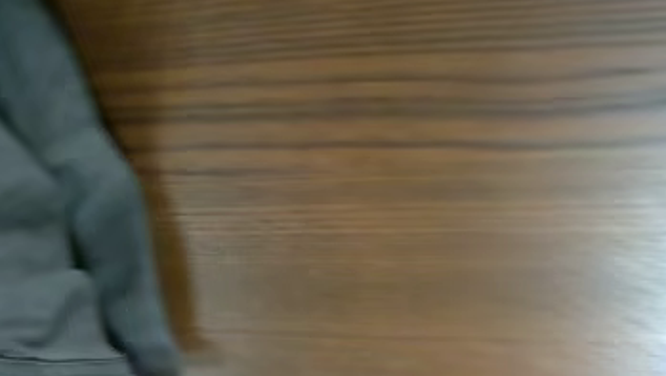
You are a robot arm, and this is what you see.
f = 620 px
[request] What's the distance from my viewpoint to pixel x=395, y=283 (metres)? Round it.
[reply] Roughly 0.21 m
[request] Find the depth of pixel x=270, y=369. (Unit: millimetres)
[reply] Roughly 242 mm
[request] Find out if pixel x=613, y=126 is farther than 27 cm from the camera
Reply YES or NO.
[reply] NO
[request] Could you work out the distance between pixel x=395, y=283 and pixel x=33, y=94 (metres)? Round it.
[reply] Roughly 0.13 m
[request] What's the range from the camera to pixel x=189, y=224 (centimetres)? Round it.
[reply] Roughly 21 cm
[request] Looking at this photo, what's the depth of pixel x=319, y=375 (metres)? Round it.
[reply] Roughly 0.24 m
